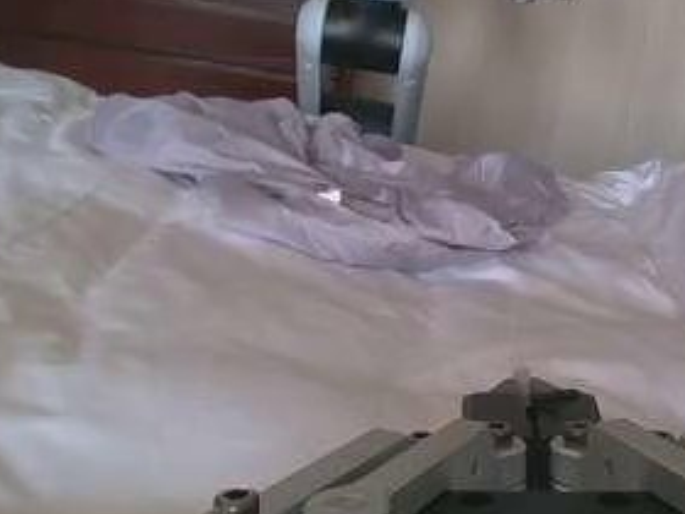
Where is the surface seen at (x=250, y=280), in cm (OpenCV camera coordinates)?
(-8.0, 2.0, 88.8)

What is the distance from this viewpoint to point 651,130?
341.7 cm

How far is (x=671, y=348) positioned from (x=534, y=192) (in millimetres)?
499

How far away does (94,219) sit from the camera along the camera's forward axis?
98.5cm

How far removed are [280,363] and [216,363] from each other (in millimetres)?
46

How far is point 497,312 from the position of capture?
2.899 ft

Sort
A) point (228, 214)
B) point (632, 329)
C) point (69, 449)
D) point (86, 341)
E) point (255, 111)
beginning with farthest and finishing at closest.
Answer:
point (255, 111) > point (228, 214) > point (632, 329) > point (86, 341) > point (69, 449)

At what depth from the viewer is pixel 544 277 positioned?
995 mm

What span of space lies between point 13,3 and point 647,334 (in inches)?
103.21

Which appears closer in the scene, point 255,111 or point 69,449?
point 69,449

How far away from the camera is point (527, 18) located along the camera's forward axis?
11.064 feet

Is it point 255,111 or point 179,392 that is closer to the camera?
point 179,392

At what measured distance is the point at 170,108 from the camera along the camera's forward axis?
1.209 m

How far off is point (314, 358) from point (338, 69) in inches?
54.50

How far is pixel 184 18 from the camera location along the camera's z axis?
298.7cm

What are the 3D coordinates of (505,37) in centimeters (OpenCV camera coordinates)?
(58.5, -79.0, 337.1)

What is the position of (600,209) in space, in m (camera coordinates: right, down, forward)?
(0.399, -0.074, 1.448)

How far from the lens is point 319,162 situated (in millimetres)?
1225

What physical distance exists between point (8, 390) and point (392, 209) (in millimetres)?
483

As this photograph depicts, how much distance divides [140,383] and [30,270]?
21.5 centimetres

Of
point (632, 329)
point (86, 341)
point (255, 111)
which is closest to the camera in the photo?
point (86, 341)

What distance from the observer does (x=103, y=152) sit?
47.81 inches

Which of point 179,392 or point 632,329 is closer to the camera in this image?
point 179,392
